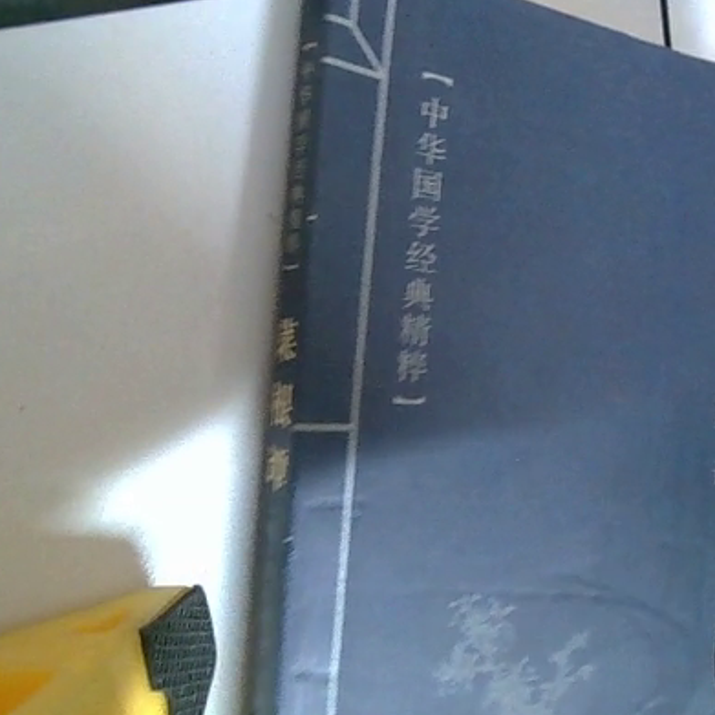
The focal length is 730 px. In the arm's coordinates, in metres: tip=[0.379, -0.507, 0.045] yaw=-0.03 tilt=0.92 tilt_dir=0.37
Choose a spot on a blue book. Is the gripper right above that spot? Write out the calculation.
Blue book: pixel (620, 308)
Where the gripper would land: (377, 590)
Gap right in the image ≈ 0.045 m
Gap up in the image ≈ 0.039 m
Image right, in the arm's axes = (cos(yaw), sin(yaw)) = (cos(-0.03), sin(-0.03)) = (1.000, -0.030)
Image up, in the arm's axes = (-sin(yaw), cos(yaw)) = (0.030, 1.000)
Move = gap right × image right + gap up × image up = 0.045 × (1.000, -0.030) + 0.039 × (0.030, 1.000) = (0.046, 0.038) m
New position = tip + move = (0.379, -0.507) + (0.046, 0.038) = (0.425, -0.469) m
Distance to move = √(0.046² + 0.038²) = 0.060 m
Lined up (within 0.02 m)? 0.060 ≥ 0.02, so no
